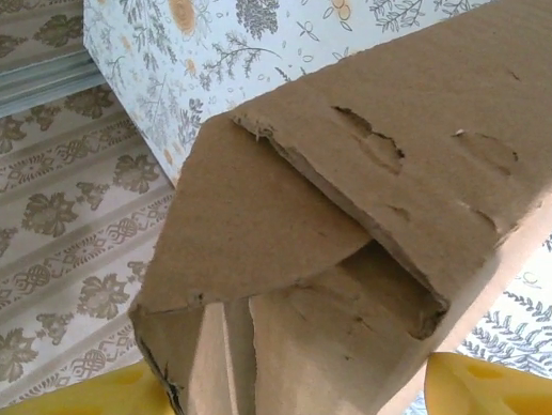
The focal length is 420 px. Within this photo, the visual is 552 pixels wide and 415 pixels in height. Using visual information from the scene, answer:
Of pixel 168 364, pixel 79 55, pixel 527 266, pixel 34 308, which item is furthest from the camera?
pixel 79 55

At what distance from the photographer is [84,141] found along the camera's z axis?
663 mm

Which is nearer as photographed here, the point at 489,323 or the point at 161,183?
the point at 489,323

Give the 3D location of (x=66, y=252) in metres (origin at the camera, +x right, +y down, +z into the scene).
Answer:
(-0.301, 0.065, 0.613)

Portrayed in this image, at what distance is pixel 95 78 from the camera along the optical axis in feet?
2.252

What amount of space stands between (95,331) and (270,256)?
615mm

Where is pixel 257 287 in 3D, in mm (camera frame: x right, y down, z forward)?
(-3, 12, 64)

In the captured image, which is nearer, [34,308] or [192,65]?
[192,65]

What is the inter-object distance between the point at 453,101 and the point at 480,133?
0.011 m

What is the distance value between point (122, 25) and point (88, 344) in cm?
42.4

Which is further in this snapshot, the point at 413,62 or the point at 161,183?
the point at 161,183

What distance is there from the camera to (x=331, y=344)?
70 millimetres

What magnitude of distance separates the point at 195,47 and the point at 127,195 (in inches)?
13.73

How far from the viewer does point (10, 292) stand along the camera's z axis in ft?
1.882

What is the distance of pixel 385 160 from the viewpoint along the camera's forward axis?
0.078 metres

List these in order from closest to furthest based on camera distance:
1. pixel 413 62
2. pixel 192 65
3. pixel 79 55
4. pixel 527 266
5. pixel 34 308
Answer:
pixel 413 62, pixel 527 266, pixel 192 65, pixel 34 308, pixel 79 55

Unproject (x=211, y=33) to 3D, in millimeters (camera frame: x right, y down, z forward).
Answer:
(-54, -146, 356)

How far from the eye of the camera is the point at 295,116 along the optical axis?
85mm

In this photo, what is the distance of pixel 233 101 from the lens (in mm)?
381

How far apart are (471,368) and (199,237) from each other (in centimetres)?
5.7

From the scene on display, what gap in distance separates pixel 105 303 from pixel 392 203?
62.3 cm

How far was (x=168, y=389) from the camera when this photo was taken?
0.073m

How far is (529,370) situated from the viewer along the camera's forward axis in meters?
0.262
